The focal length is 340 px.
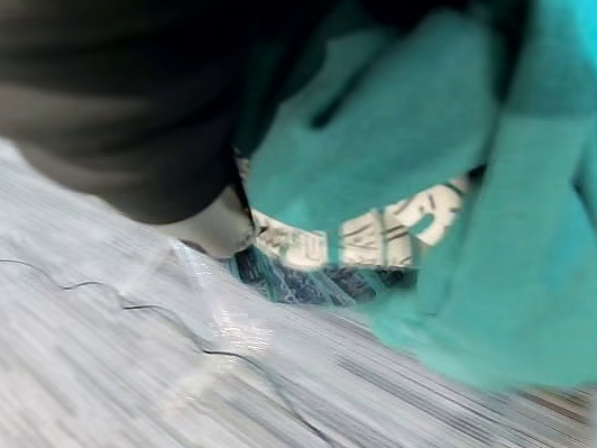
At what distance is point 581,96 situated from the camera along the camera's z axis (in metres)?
0.05

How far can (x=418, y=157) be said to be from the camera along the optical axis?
62 millimetres

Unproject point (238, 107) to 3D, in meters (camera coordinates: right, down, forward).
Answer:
(-0.012, -0.023, 0.069)

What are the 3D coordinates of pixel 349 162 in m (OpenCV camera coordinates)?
(0.010, -0.012, 0.066)

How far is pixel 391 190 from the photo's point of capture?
67mm

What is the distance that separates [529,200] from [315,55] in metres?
0.05

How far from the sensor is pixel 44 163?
0.221 feet

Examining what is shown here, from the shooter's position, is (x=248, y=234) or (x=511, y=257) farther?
(x=248, y=234)

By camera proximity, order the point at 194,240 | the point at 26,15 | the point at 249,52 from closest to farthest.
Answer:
1. the point at 26,15
2. the point at 249,52
3. the point at 194,240

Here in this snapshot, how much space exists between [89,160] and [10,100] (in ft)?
0.05

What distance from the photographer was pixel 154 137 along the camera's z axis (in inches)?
2.42

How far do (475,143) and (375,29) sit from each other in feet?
0.09

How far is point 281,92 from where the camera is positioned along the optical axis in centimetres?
6.9

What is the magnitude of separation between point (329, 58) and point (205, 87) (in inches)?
0.93

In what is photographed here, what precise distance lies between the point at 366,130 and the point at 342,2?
0.02 meters

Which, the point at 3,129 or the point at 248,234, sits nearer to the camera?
the point at 3,129

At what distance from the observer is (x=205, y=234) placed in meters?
0.09

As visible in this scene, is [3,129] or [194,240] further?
[194,240]

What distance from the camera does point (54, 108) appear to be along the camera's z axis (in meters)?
0.05

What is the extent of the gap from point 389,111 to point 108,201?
0.06 m

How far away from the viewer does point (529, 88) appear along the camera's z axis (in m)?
0.06

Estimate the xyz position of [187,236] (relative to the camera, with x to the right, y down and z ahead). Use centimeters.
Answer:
(-2.9, 0.3, 9.2)

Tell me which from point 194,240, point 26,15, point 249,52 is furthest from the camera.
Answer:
point 194,240
